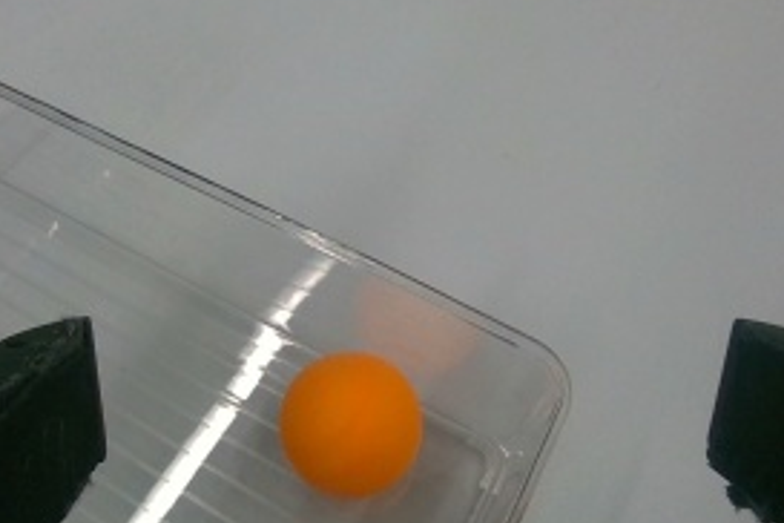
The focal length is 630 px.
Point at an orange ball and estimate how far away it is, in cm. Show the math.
Position in the image: (351, 412)
Edge pixels: (350, 354), (350, 495)
Apparent span = 495 - 354 = 141 px
Actual span ~ 3.8 cm
Depth = focal length * actual span / apparent span = 630 * 3.8 / 141 = 17.0 cm
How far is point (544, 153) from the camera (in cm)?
24.9
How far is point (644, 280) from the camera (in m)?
0.221
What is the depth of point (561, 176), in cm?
24.4
